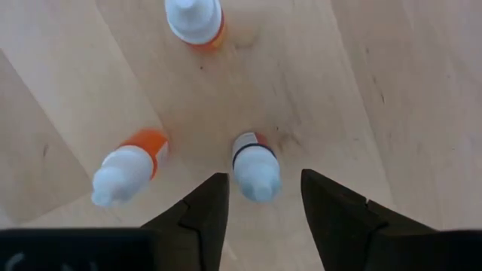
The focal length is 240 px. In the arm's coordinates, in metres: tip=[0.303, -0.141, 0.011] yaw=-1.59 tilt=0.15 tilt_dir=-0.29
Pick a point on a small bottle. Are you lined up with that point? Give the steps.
Small bottle: pixel (255, 165)
Going straight down, the gripper lands at: (266, 178)
Error right in the picture: about -0.006 m
Error up in the picture: about 0.014 m
Picture right, in the arm's axes = (cos(yaw), sin(yaw)) = (cos(-1.59), sin(-1.59)) = (-0.019, -1.000)
Picture up, in the arm's axes = (-sin(yaw), cos(yaw)) = (1.000, -0.019)
Move = error right * picture right + error up * picture up = -0.006 * (-0.019, -1.000) + 0.014 * (1.000, -0.019) = (0.014, 0.006) m
New position = tip + move = (0.303, -0.141) + (0.014, 0.006) = (0.317, -0.135) m
Length of the move = sqrt(0.014^2 + 0.006^2) = 0.015 m
Lined up (within 0.02 m)? 0.015 < 0.02, so yes
